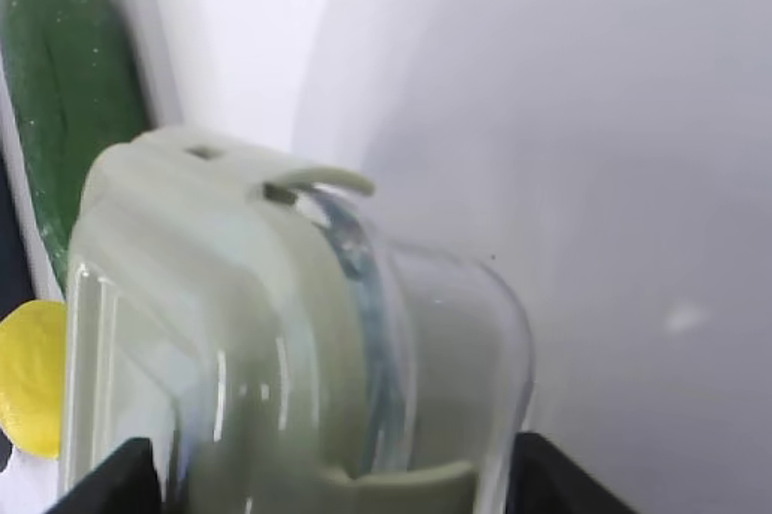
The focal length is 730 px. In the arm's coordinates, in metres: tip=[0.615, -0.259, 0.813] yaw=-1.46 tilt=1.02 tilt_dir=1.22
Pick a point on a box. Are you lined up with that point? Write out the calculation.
Box: at (332, 462)
Where the gripper would land if lowered straight down: (328, 485)
Error right in the image ≈ 0.026 m
Error up in the image ≈ 0.011 m
Image right, in the arm's axes = (cos(yaw), sin(yaw)) = (cos(-1.46), sin(-1.46)) = (0.111, -0.994)
Image up, in the arm's axes = (-sin(yaw), cos(yaw)) = (0.994, 0.111)
Move = error right × image right + error up × image up = 0.026 × (0.111, -0.994) + 0.011 × (0.994, 0.111) = (0.014, -0.025) m
Target = tip + move = (0.615, -0.259) + (0.014, -0.025) = (0.629, -0.284) m
Length of the move = √(0.014² + (-0.025)²) = 0.029 m
Lined up (within 0.02 m)? 0.029 ≥ 0.02, so no
